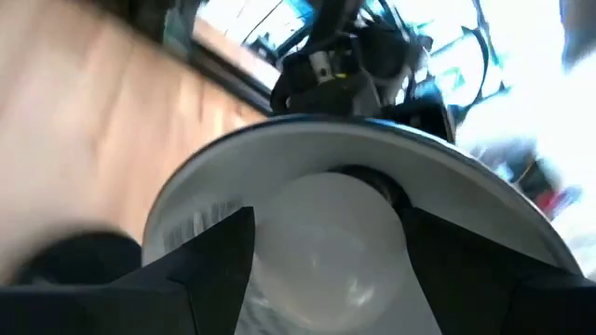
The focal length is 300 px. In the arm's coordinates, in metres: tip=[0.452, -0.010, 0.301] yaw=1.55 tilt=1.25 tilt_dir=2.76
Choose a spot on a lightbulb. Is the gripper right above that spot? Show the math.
Lightbulb: pixel (325, 232)
Spot straight below the gripper: (332, 221)
Offset right in the picture ≈ -0.001 m
Offset up in the picture ≈ -0.003 m
Picture right, in the arm's axes = (cos(yaw), sin(yaw)) = (cos(1.55), sin(1.55)) = (0.021, 1.000)
Picture up, in the arm's axes = (-sin(yaw), cos(yaw)) = (-1.000, 0.021)
Move = offset right · picture right + offset up · picture up = -0.001 · (0.021, 1.000) + (-0.003) · (-1.000, 0.021) = (0.003, -0.001) m
Goal = tip + move = (0.452, -0.010) + (0.003, -0.001) = (0.455, -0.011) m
Distance to move = √(0.003² + (-0.001)²) = 0.003 m
Lined up (within 0.02 m)? 0.003 < 0.02, so yes
